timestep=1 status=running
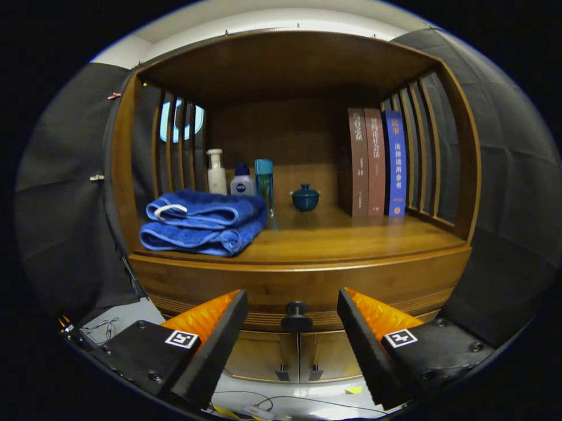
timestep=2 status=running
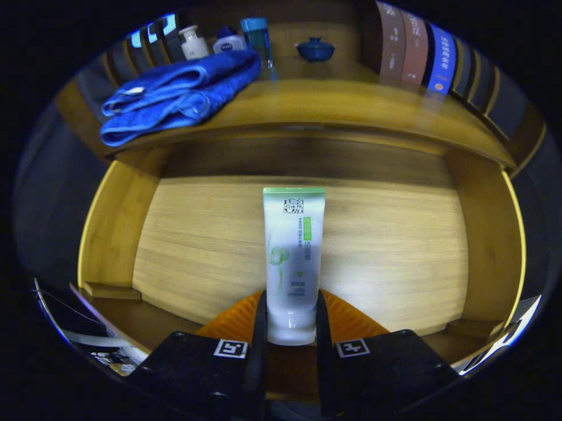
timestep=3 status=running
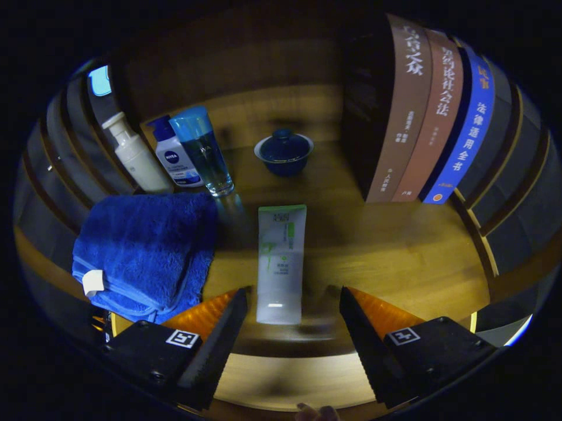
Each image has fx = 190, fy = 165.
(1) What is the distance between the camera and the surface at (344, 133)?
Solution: 10.0 inches
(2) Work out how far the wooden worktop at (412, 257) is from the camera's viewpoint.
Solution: 5.6 inches
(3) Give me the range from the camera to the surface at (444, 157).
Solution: 4.9 inches
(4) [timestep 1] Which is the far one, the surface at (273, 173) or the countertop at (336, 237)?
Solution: the surface at (273, 173)
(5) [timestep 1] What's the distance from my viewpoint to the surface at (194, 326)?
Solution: 3.2 inches
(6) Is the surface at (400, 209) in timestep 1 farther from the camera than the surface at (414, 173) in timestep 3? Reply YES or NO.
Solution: YES
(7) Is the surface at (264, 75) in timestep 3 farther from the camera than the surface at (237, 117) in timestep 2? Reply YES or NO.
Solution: YES
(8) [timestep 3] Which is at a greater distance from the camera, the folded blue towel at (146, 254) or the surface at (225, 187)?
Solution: the surface at (225, 187)
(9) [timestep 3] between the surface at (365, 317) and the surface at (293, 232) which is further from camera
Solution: the surface at (293, 232)
